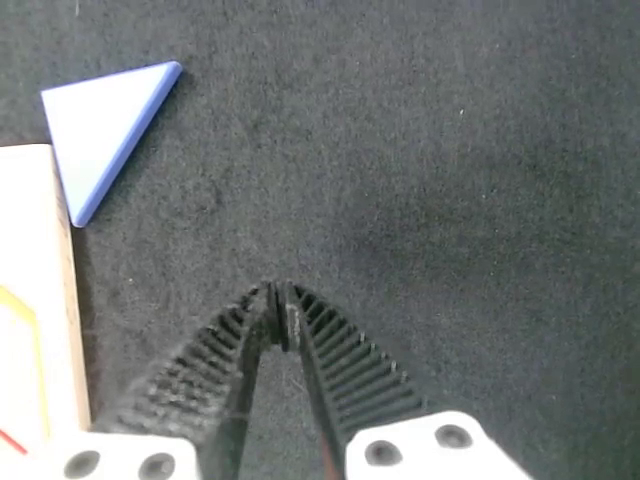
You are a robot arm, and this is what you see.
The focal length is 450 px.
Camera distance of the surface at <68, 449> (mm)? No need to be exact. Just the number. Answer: 77
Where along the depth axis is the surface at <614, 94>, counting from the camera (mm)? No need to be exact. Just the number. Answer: 162
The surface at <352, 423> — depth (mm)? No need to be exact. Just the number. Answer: 84
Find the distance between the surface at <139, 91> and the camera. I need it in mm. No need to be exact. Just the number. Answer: 157
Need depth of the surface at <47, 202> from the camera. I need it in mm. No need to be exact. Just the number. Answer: 161
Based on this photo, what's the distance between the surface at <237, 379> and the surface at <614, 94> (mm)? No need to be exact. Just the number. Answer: 161
